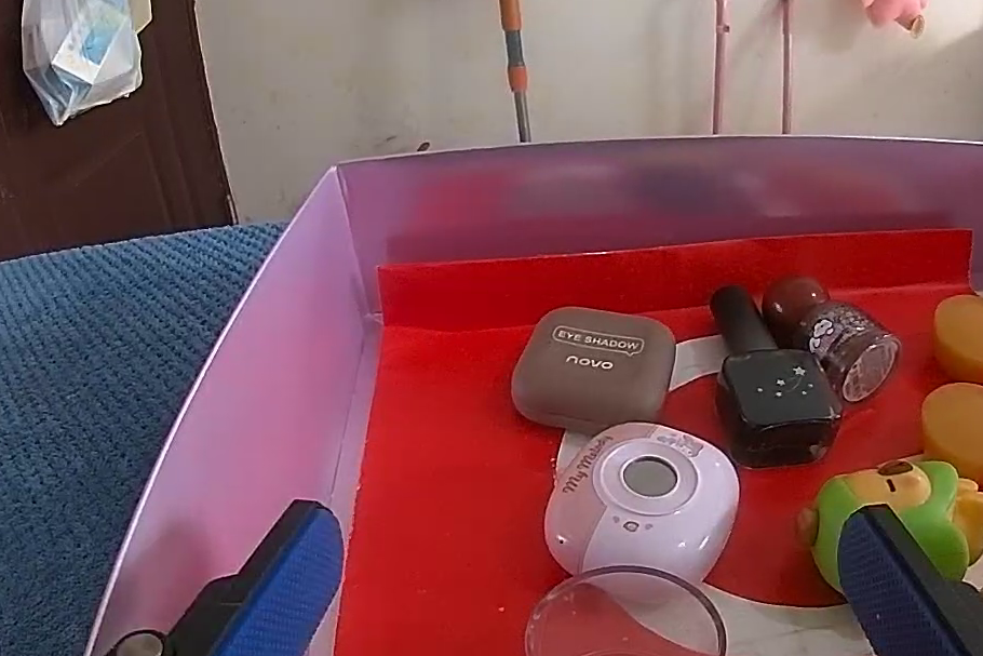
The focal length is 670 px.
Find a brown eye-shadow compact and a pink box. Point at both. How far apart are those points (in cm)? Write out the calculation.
Brown eye-shadow compact: pixel (593, 362), depth: about 21.0 cm
Pink box: pixel (247, 395), depth: about 15.0 cm
Offset in the image plane: about 8.6 cm
Depth offset = 21.0 - 15.0 = 6.0 cm
Distance = sqrt(offset in the image plane^2 + depth offset^2) = sqrt(8.6^2 + 6.0^2) = 10.5 cm
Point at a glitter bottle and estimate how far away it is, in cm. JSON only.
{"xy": [842, 340], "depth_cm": 20.9}
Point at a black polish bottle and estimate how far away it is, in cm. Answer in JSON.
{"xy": [771, 395], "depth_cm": 19.6}
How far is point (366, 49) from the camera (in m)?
1.19
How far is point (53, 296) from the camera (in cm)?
28.7
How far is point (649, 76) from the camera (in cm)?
127.0
